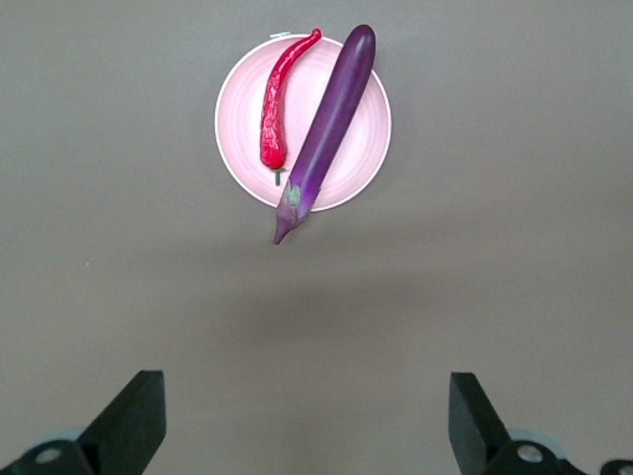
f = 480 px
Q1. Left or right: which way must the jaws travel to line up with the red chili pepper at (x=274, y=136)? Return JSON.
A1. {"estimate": "left"}

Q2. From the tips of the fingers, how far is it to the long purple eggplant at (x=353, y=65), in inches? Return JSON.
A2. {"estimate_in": 15.5}

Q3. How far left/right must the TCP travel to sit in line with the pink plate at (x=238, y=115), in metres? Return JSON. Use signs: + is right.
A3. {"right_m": -0.106}

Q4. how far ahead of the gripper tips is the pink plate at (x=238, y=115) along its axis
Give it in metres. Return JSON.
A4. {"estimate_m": 0.397}

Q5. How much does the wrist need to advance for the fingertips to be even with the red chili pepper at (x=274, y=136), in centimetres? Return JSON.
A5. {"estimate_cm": 38.1}

